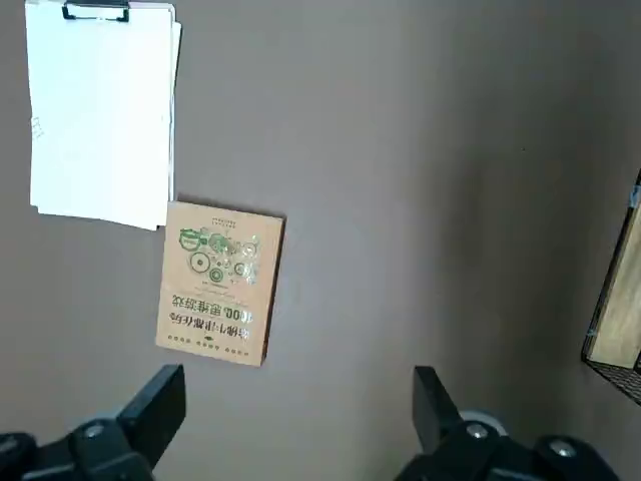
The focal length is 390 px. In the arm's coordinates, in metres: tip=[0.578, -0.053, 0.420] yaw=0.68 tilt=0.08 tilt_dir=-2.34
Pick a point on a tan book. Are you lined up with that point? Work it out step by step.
Tan book: pixel (220, 284)
Where the gripper would land: (343, 241)
Gap right in the picture: about -0.182 m
Gap up in the picture: about -0.063 m
Picture right, in the arm's axes = (cos(yaw), sin(yaw)) = (cos(0.68), sin(0.68)) = (0.778, 0.629)
Picture up, in the arm's axes = (-sin(yaw), cos(yaw)) = (-0.629, 0.778)
Move = gap right * picture right + gap up * picture up = -0.182 * (0.778, 0.629) + (-0.063) * (-0.629, 0.778) = (-0.102, -0.163) m
Target = tip + move = (0.578, -0.053) + (-0.102, -0.163) = (0.476, -0.216) m
Distance to move = sqrt((-0.102)^2 + (-0.163)^2) = 0.192 m
Lined up (within 0.02 m)? 0.192 >= 0.02, so no
